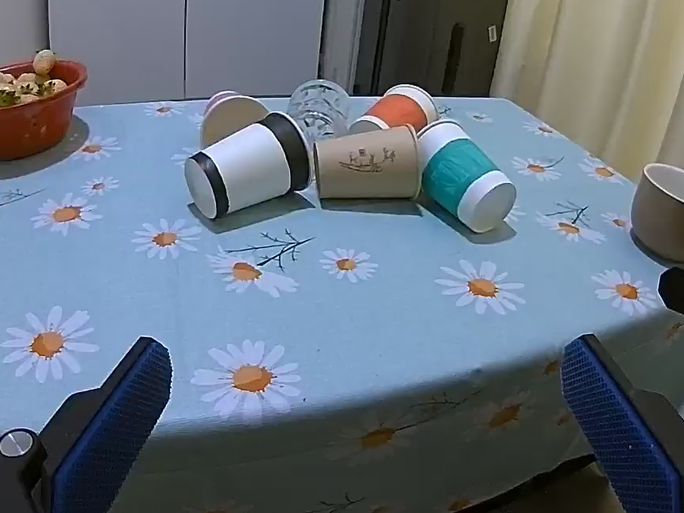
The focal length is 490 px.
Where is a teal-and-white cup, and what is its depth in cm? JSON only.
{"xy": [461, 180], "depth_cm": 41.2}
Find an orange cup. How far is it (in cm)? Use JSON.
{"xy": [404, 105], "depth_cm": 52.0}
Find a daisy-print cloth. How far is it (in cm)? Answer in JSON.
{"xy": [365, 360], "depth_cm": 28.5}
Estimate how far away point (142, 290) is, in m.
0.307
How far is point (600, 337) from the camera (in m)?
0.329
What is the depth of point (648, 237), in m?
0.421
